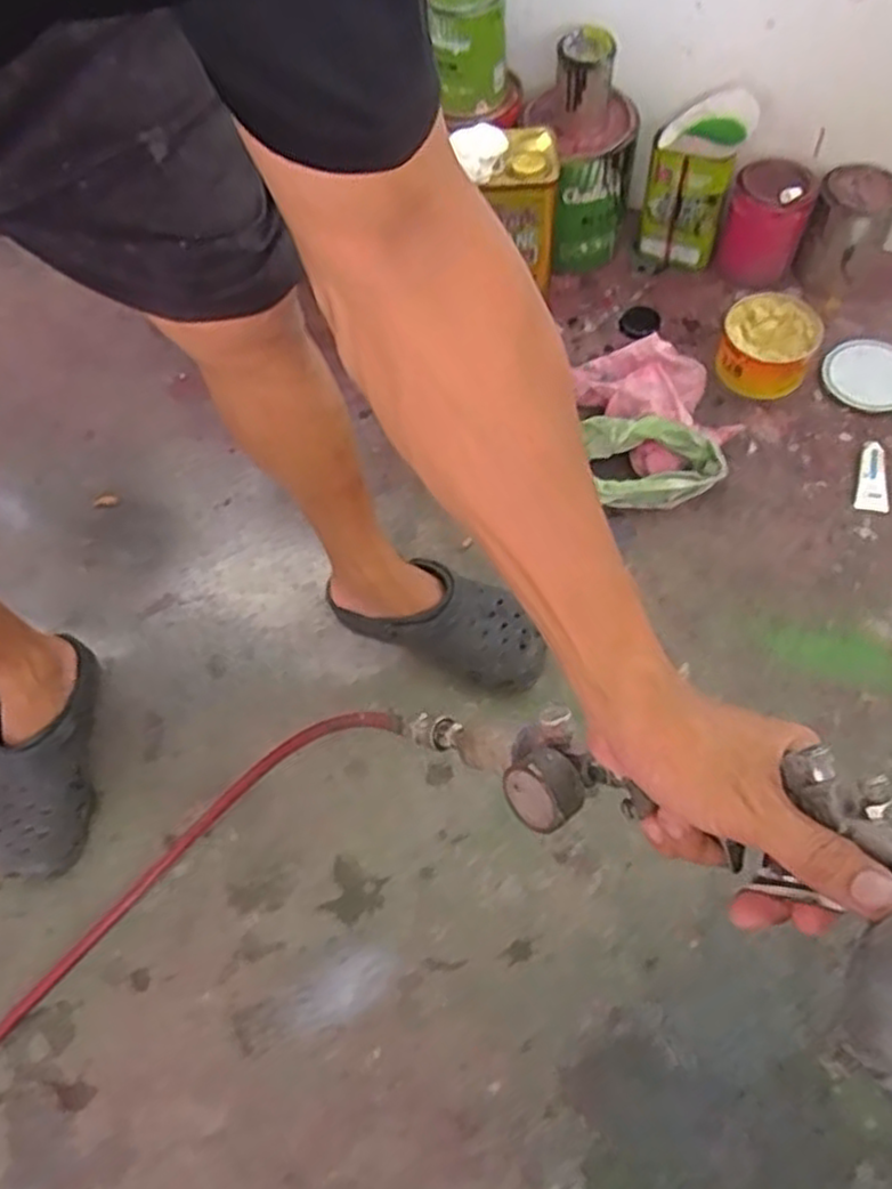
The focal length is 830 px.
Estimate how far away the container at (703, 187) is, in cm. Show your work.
Edges: (722, 88), (659, 269)
Real span ≈ 27.2 cm
Span in the image = sqrt((722 - 659)^2 + (269 - 88)^2) = 192 px
Depth = focal length * real span / span in the image = 830 * 27.2 / 192 = 117.6 cm
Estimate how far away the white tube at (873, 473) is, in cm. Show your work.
Edges: (872, 441), (872, 513)
Real span ≈ 9.2 cm
Span in the image = 513 - 441 = 72 px
Depth = focal length * real span / span in the image = 830 * 9.2 / 72 = 106.1 cm
